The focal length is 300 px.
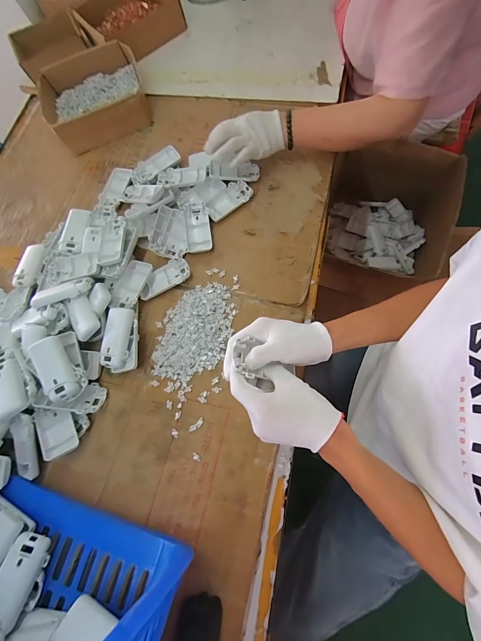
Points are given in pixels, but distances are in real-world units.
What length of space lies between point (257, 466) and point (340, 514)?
0.687 feet

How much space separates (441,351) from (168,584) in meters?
0.37

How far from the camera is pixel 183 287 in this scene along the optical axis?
0.53 m

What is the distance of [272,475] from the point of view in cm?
43.0

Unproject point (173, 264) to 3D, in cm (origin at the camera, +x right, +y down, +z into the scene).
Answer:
(-11.5, -10.0, 53.6)

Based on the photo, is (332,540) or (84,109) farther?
(84,109)

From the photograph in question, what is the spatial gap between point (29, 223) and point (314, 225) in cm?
56.0

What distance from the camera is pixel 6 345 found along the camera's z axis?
512 millimetres

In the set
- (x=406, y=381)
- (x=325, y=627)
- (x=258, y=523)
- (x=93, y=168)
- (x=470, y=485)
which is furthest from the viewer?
(x=93, y=168)

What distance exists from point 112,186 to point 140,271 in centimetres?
21.9

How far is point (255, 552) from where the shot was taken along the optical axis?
1.330 ft

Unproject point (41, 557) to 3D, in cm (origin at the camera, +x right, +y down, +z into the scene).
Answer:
(-24.3, 29.3, 39.9)

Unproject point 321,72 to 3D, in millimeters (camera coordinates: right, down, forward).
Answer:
(172, -518, 596)

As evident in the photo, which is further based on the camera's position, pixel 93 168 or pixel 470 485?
pixel 93 168

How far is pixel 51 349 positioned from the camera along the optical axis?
469 mm

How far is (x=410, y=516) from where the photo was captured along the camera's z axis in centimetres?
31.6

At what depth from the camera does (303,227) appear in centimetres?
52.4

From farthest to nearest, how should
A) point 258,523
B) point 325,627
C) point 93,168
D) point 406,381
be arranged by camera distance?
point 93,168 → point 325,627 → point 258,523 → point 406,381

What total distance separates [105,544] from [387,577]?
0.43 meters

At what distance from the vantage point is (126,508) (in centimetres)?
44.1

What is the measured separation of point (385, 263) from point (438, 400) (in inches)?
21.84

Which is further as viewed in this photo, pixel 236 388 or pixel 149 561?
pixel 149 561

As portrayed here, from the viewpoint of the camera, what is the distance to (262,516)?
16.23 inches
